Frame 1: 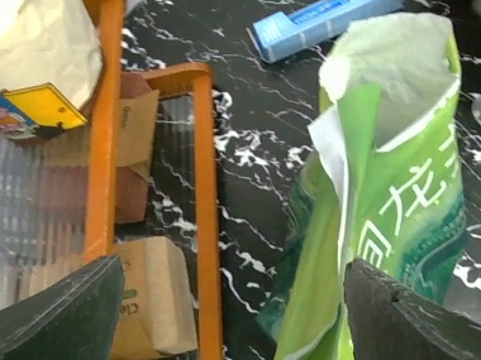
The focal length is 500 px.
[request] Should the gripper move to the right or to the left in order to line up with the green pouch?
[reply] right
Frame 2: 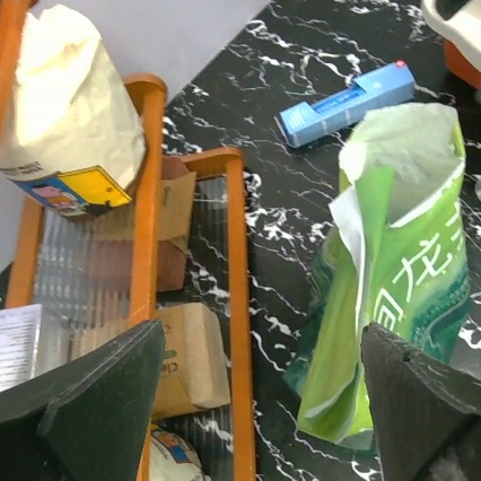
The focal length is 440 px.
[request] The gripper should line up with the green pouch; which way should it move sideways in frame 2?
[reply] right
